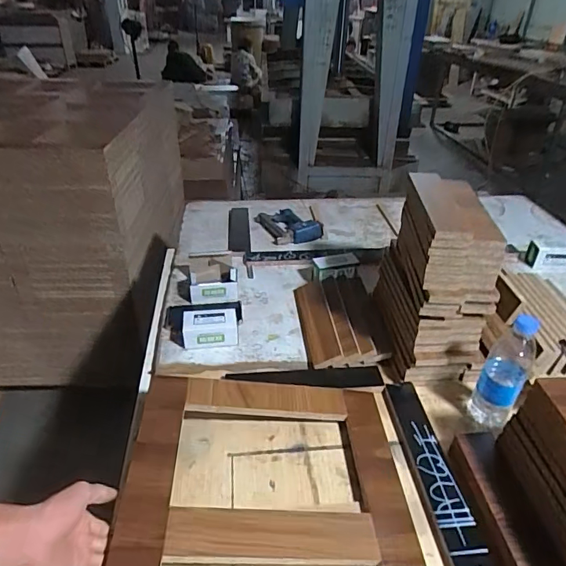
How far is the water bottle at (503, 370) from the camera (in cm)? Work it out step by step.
Edge pixels: (532, 315), (480, 424)
True size ~ 20.1 cm
Size in pixels = sqrt((532 - 480)**2 + (424 - 315)**2) = 121 px
Focal length ~ 440 px
Depth = focal length * true size / size in pixels = 440 * 20.1 / 121 = 73.1 cm
